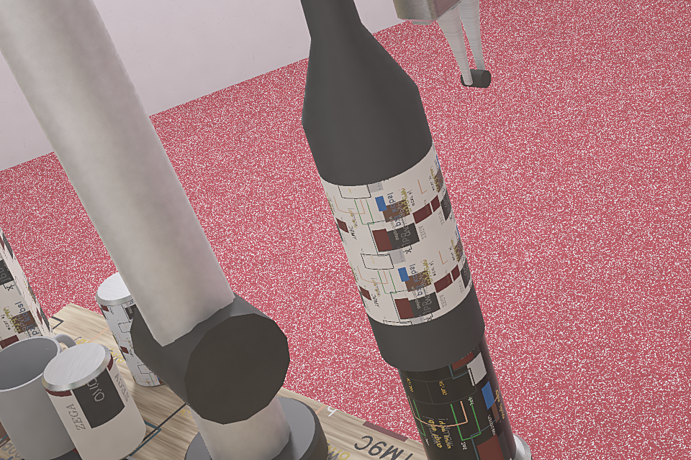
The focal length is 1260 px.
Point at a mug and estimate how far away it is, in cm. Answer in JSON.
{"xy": [32, 399], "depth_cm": 130.2}
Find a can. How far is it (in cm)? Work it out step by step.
Pixel: (461, 410)
Endpoints: (415, 420), (502, 395)
Span in pixels = √((502 - 415)² + (420 - 395)²) = 91 px
True span ≈ 6.5 cm
Distance from the camera = focal length × true span / span in pixels = 1260 × 6.5 / 91 = 90.0 cm
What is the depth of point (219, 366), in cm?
109.8
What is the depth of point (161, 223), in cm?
104.3
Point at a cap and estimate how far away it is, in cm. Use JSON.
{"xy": [479, 78], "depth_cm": 121.9}
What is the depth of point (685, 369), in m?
2.406
